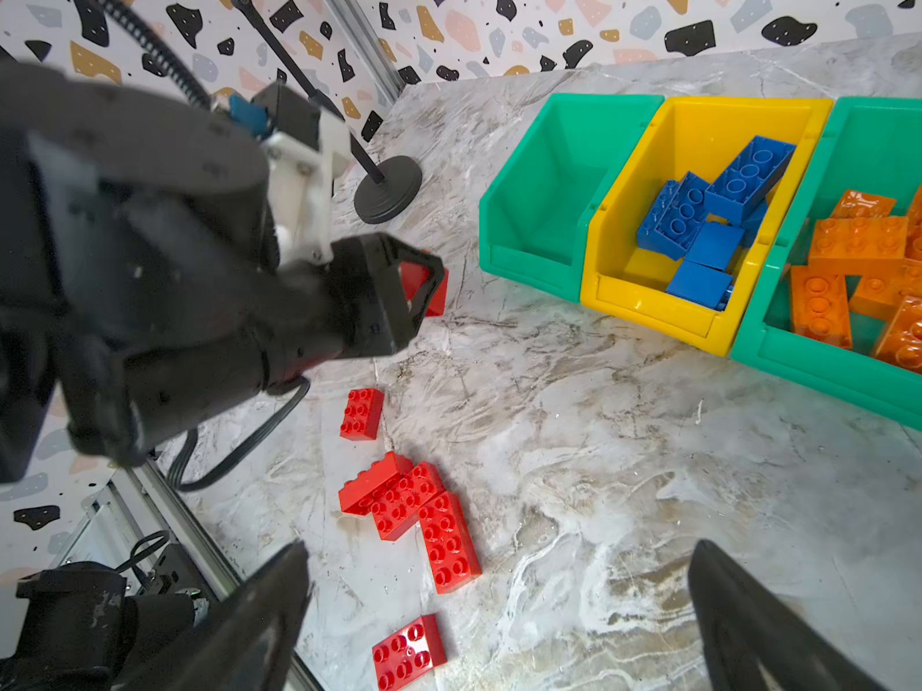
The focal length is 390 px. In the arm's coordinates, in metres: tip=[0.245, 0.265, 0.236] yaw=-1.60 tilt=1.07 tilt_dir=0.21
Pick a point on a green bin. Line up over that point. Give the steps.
Green bin: pixel (894, 145)
Going straight down, the gripper lands at: (626, 587)
Gap right in the picture: about 0.227 m
Gap up in the picture: about 0.243 m
Picture right, in the arm's axes = (cos(yaw), sin(yaw)) = (cos(-1.60), sin(-1.60)) = (-0.029, -1.000)
Picture up, in the arm's axes = (-sin(yaw), cos(yaw)) = (1.000, -0.029)
Move = gap right * picture right + gap up * picture up = 0.227 * (-0.029, -1.000) + 0.243 * (1.000, -0.029) = (0.236, -0.234) m
Goal = tip + move = (0.245, 0.265) + (0.236, -0.234) = (0.481, 0.031) m
Length of the move = sqrt(0.236^2 + (-0.234)^2) = 0.332 m
Lined up before moving (within 0.02 m)? 0.332 >= 0.02, so no
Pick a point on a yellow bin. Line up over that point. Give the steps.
Yellow bin: pixel (701, 128)
Going straight down, the gripper lands at: (626, 587)
Gap right in the picture: about 0.124 m
Gap up in the picture: about 0.316 m
Picture right, in the arm's axes = (cos(yaw), sin(yaw)) = (cos(-1.60), sin(-1.60)) = (-0.029, -1.000)
Picture up, in the arm's axes = (-sin(yaw), cos(yaw)) = (1.000, -0.029)
Move = gap right * picture right + gap up * picture up = 0.124 * (-0.029, -1.000) + 0.316 * (1.000, -0.029) = (0.312, -0.133) m
Goal = tip + move = (0.245, 0.265) + (0.312, -0.133) = (0.557, 0.132) m
Length of the move = sqrt(0.312^2 + (-0.133)^2) = 0.339 m
Lined up before moving (within 0.02 m)? 0.339 >= 0.02, so no
